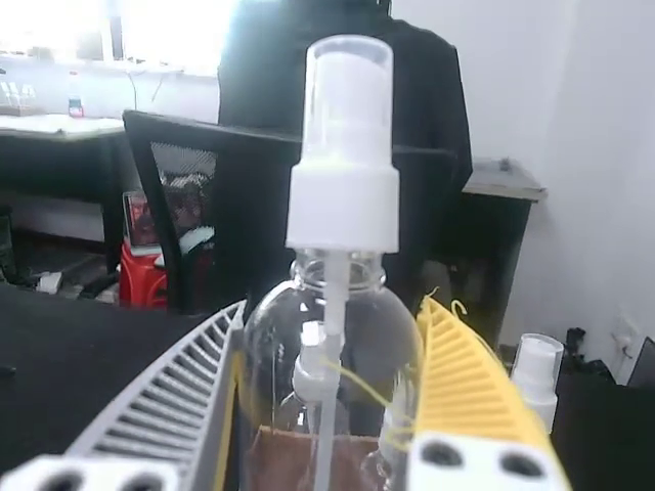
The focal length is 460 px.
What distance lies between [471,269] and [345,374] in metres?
1.67

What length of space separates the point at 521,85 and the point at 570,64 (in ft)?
0.51

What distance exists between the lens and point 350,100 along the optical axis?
4.15 inches

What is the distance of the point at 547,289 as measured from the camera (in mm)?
1681

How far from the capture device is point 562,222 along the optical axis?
1608mm

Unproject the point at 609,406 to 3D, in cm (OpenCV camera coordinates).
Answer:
(28.6, 16.2, 45.7)

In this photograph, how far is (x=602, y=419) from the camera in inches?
17.17

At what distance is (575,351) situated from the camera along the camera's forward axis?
5.542 feet

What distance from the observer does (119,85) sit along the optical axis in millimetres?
2362

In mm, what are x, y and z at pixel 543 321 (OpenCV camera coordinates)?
(832, 297, 1719)

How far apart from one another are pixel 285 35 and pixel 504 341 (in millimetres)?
1447

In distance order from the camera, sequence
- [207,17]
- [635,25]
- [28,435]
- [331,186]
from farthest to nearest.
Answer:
1. [207,17]
2. [635,25]
3. [28,435]
4. [331,186]

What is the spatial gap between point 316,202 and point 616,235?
1752mm

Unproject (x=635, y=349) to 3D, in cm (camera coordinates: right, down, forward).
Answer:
(97.3, 33.2, 143.0)

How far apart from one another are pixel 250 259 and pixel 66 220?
7.444 ft

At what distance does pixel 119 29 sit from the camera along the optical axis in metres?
2.38

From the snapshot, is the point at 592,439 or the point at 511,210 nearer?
the point at 592,439

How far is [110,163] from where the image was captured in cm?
234.6

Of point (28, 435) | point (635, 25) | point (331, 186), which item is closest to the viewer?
point (331, 186)

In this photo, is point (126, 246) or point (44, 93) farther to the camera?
point (44, 93)

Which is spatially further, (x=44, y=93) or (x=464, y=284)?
(x=44, y=93)

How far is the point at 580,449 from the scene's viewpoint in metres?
0.40

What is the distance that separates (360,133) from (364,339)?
0.150 ft
